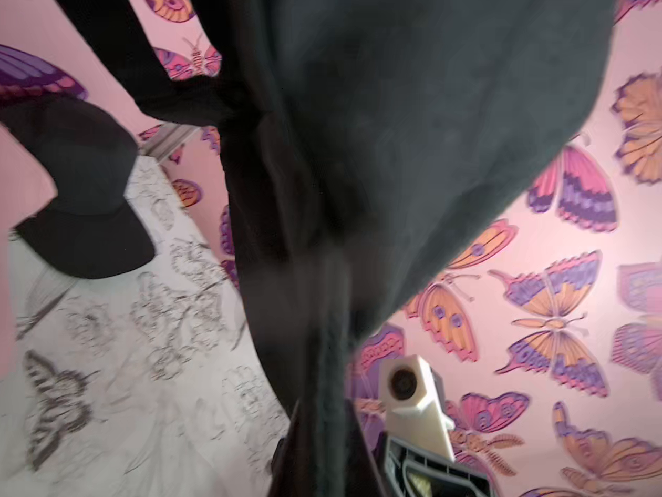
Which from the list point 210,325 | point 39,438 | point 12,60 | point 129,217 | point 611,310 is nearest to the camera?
point 39,438

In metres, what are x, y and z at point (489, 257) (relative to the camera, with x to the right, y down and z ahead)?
(0.269, 0.012, 0.609)

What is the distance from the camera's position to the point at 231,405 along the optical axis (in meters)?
0.493

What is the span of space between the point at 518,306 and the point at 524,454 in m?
0.241

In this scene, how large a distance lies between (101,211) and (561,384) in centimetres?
74.6

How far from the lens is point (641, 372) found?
0.592 meters

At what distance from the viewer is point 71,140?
0.369 meters

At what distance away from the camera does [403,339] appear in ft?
2.147

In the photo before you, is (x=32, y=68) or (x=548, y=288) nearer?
(x=32, y=68)

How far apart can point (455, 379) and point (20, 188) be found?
2.145 feet

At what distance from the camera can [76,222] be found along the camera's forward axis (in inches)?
15.92

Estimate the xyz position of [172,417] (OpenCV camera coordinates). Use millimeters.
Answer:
(-175, 172, 404)

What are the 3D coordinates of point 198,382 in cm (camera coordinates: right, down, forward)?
(-16.9, 15.7, 46.3)

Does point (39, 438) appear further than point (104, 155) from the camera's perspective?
No

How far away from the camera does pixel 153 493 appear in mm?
345

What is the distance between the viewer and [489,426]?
2.126ft

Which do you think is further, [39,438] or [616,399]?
[616,399]

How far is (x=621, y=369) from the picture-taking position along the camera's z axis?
59.7 cm

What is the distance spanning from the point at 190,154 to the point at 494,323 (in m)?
0.630

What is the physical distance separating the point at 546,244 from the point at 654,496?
0.420m

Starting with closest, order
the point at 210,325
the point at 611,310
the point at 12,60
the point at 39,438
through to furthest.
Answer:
the point at 39,438
the point at 12,60
the point at 210,325
the point at 611,310

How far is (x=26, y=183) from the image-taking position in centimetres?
29.6

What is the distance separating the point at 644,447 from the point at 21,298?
34.67 inches
